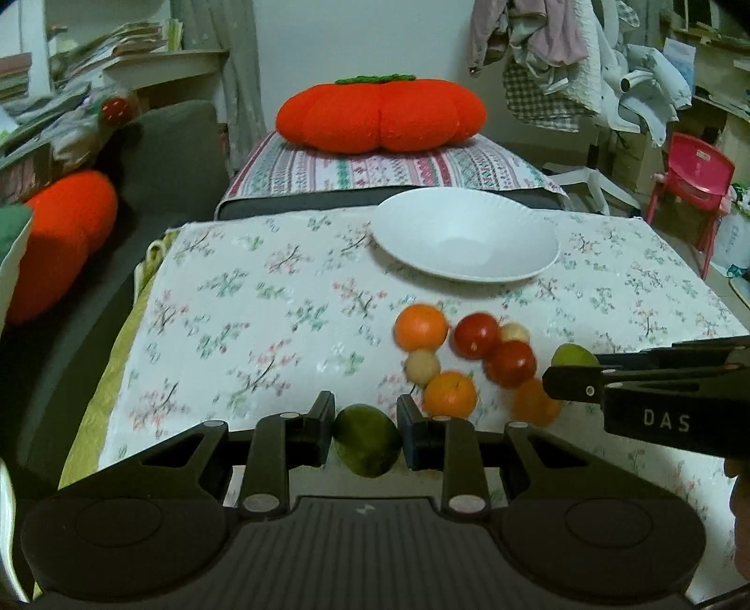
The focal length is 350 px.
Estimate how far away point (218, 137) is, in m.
0.56
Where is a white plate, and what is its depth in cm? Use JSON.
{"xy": [446, 232], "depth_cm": 41.7}
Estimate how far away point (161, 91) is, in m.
1.23
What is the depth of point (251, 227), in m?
0.42
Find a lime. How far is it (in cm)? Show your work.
Location: (365, 437)
Endpoints: (343, 462), (388, 417)
Span in the image = √((388 − 343)² + (462 − 417)²) = 64 px
True span ≈ 2.5 cm
Depth = focal length × true span ÷ span in the image = 350 × 2.5 ÷ 64 = 13.7 cm
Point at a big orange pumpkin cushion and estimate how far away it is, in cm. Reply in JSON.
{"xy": [399, 115], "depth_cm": 43.4}
